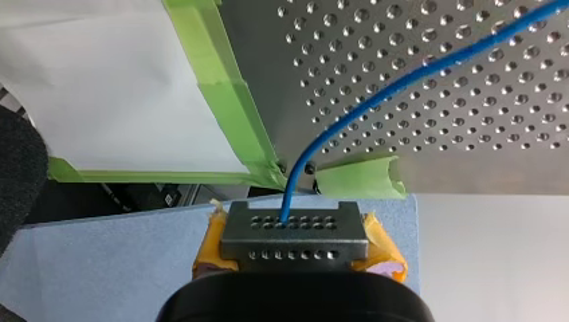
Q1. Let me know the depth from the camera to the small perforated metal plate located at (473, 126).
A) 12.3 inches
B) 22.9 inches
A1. A

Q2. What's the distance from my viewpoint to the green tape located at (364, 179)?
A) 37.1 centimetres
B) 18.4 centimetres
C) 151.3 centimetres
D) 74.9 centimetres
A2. A

